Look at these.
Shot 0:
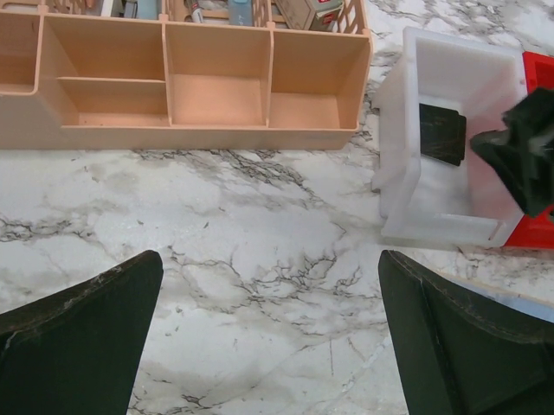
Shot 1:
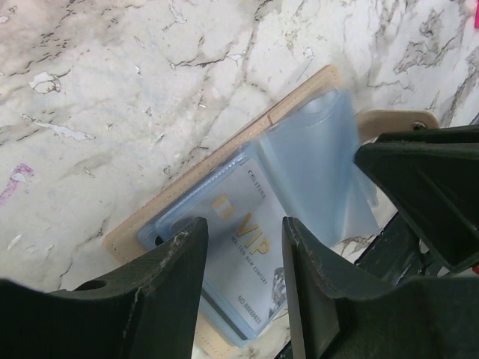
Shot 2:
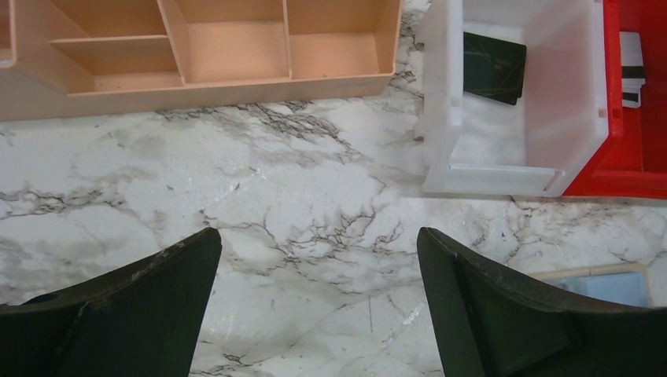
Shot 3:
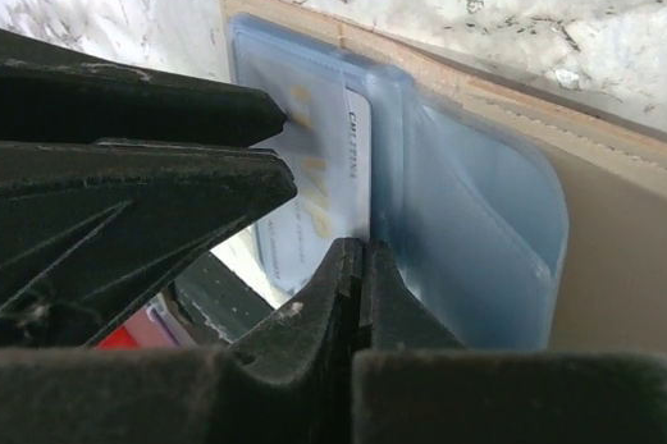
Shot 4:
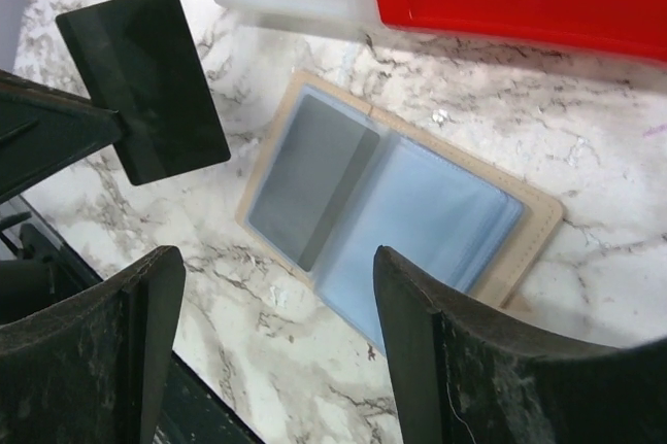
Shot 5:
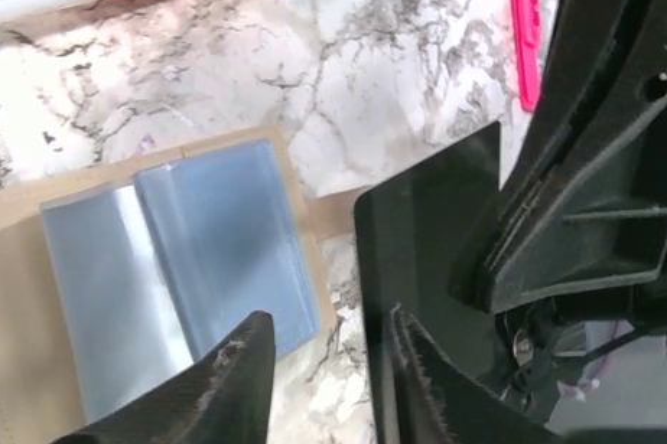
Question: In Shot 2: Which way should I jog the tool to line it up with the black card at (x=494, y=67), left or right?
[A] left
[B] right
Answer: B

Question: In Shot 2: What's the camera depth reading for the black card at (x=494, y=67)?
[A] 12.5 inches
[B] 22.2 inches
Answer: A

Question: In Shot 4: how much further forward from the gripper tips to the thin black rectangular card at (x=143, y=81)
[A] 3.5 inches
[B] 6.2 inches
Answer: A

